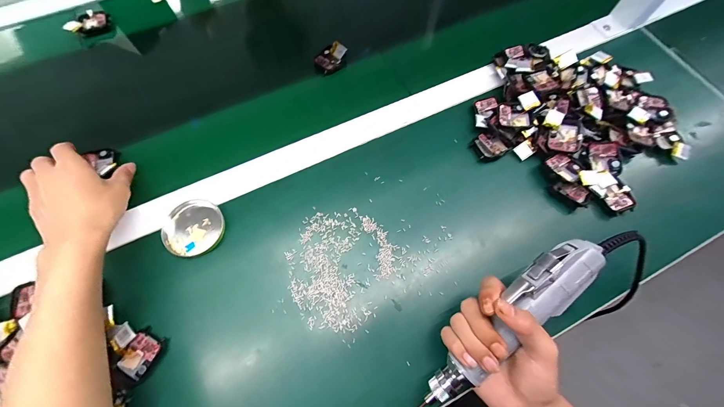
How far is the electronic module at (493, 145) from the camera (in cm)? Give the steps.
Edge pixels: (479, 134), (499, 158)
Physical size: about 4.0 cm
Size in the image = sqrt((499 - 479)^2 + (158 - 134)^2) = 31 px
Focal length: about 310 px
Distance = focal length * physical size / size in the image = 310 * 4.0 / 31 = 40.0 cm
